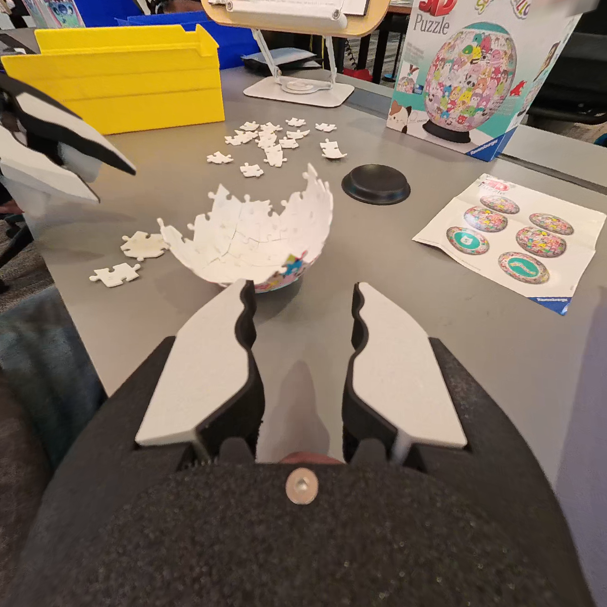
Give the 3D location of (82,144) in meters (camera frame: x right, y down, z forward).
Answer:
(-0.200, -0.143, 0.239)

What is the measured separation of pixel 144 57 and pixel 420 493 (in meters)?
0.58

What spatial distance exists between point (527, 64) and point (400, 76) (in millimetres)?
173

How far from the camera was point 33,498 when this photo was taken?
0.19 meters

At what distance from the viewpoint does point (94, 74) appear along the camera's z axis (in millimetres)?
381

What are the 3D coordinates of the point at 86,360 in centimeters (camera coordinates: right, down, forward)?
(-26.1, 6.9, 31.7)

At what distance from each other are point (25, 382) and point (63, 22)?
1011 mm

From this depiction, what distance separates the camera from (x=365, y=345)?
8.7 cm

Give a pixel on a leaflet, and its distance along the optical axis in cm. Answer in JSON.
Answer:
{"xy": [513, 242], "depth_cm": 28.4}

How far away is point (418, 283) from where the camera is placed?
0.25 meters

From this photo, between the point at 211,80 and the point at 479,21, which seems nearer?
the point at 479,21

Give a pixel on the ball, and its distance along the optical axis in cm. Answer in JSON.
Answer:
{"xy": [256, 236], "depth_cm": 22.9}

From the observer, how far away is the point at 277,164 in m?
0.39

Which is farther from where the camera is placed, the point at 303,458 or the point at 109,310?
the point at 109,310

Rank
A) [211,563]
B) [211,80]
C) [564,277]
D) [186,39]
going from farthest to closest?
[186,39] > [211,80] > [564,277] > [211,563]

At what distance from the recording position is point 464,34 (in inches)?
13.61

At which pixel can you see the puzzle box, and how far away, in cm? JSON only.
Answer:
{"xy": [472, 77], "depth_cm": 36.2}

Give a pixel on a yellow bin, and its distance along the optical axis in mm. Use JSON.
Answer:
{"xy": [121, 80], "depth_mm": 396}

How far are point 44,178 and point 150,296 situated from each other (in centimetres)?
11.2

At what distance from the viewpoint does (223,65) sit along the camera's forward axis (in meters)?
0.72

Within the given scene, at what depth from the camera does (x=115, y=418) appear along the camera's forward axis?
64 millimetres
